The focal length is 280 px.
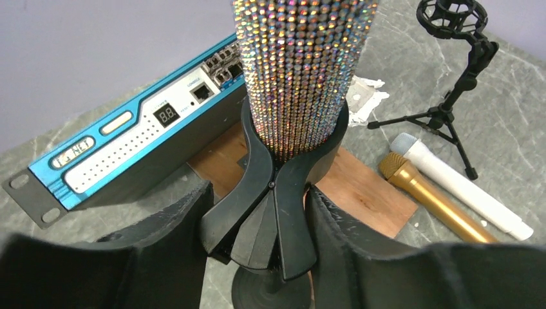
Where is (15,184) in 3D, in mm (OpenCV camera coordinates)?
(-181, 20, 194)

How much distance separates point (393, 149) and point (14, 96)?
0.684 m

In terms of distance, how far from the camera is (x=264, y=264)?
11.2 cm

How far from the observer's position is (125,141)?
0.714 ft

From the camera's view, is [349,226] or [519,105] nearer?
[349,226]

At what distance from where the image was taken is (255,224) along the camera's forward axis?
11.8 cm

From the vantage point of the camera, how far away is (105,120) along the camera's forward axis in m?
0.213

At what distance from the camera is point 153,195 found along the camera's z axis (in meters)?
0.485

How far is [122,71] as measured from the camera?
583 millimetres

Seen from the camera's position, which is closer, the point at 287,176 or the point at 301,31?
the point at 301,31

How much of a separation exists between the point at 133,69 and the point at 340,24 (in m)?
0.631

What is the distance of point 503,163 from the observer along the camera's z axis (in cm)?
48.9

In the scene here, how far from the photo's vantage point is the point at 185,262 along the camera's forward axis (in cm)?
10.1

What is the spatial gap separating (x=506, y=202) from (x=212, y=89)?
1.655 feet

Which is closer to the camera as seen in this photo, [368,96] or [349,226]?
[349,226]

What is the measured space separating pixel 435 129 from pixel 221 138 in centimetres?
38.1

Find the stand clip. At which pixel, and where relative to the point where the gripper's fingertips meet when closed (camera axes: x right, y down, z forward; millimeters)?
(273, 177), offset (7, -8, -25)

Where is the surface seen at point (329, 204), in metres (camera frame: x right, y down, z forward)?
(0.024, 0.020, 0.113)
